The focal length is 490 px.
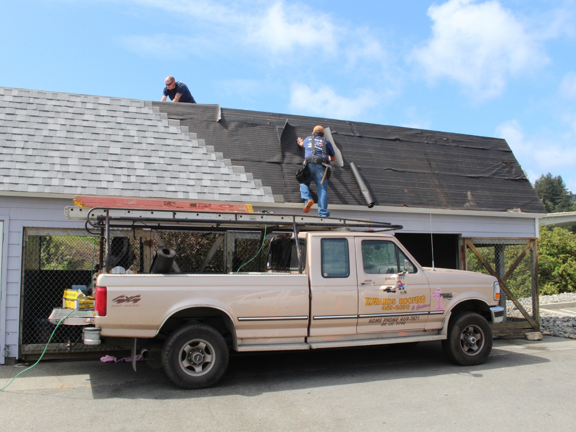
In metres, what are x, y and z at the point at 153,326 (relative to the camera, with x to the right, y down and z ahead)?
(-1.61, 1.33, 5.83)

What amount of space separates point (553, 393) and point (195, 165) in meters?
6.53

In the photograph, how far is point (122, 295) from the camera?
5686mm

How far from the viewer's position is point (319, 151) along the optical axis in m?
9.25

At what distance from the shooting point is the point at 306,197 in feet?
29.4

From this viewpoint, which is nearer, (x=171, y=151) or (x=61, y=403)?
(x=61, y=403)

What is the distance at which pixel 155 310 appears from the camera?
5.80m

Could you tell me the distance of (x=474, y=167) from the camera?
11.6 metres

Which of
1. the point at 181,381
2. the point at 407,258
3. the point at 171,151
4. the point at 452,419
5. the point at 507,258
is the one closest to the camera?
the point at 452,419

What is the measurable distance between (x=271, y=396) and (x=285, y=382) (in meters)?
0.65

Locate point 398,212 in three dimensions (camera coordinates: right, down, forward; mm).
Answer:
(2194, -68, 9823)

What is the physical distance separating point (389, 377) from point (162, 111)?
6.72 metres

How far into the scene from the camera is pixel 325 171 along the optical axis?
885 cm

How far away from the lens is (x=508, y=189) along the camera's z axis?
37.1ft

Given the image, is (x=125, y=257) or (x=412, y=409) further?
(x=125, y=257)

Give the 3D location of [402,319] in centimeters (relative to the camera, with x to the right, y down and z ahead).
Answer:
(161, 146, 694)

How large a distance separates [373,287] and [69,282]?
5.42m

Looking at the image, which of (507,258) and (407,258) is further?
(507,258)

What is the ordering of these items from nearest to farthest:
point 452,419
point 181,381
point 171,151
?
point 452,419 < point 181,381 < point 171,151

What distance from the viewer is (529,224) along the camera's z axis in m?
11.0

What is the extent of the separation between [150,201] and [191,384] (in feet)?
8.21

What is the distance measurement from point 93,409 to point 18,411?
800 millimetres

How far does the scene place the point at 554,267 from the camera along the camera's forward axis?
2100 cm
